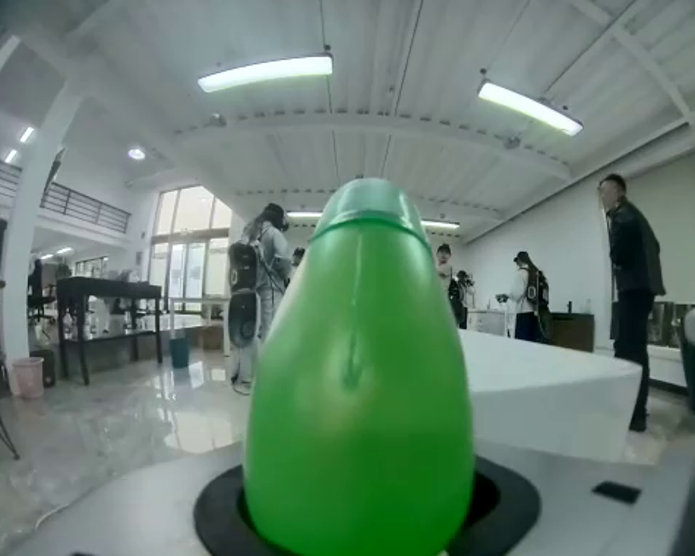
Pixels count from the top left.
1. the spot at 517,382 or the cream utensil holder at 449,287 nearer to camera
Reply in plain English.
I can't answer that: there isn't a cream utensil holder in the photo.
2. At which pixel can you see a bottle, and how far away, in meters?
357,381, 0.05 m
